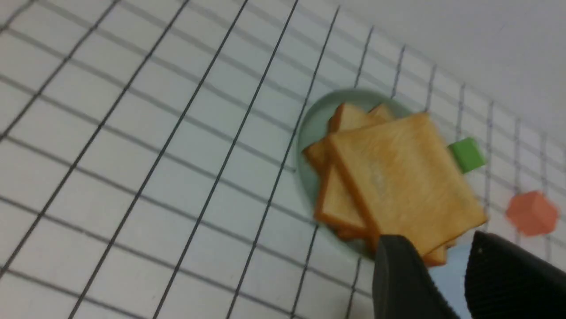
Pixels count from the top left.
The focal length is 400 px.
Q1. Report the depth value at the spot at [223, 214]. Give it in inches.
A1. It's roughly 12.2 in from the lens.

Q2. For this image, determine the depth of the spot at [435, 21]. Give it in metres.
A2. Maybe 0.459 m.

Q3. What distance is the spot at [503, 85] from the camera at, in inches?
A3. Somewhere near 20.1 in.

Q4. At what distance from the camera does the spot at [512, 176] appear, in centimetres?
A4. The spot at [512, 176] sits about 48.2 cm away.

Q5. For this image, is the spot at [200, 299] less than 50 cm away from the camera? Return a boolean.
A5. True

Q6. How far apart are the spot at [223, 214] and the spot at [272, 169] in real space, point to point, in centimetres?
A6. Roughly 5.9 cm.

